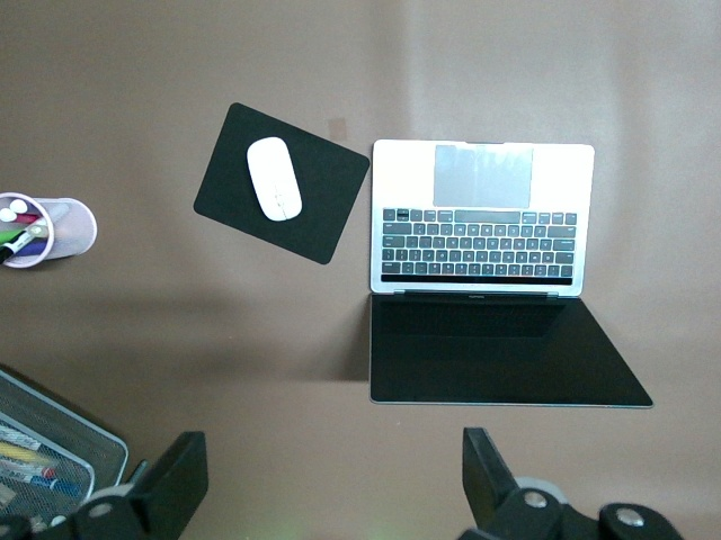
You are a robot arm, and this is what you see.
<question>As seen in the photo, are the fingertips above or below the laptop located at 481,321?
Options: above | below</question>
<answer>below</answer>
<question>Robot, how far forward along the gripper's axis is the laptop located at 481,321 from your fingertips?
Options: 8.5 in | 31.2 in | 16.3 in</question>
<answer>16.3 in</answer>
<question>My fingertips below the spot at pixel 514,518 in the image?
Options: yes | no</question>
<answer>no</answer>
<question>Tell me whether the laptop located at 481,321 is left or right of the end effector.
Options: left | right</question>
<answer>right</answer>
